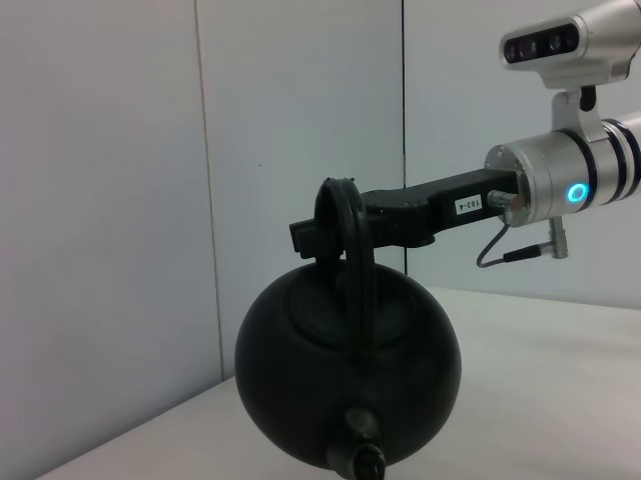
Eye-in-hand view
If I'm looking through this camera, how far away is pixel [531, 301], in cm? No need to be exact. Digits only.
82
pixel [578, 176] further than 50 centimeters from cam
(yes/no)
no
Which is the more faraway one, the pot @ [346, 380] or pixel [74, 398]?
pixel [74, 398]
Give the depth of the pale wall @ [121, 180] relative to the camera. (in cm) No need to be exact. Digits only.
50
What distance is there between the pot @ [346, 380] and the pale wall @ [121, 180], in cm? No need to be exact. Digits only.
30
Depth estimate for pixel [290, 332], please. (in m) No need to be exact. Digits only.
0.30
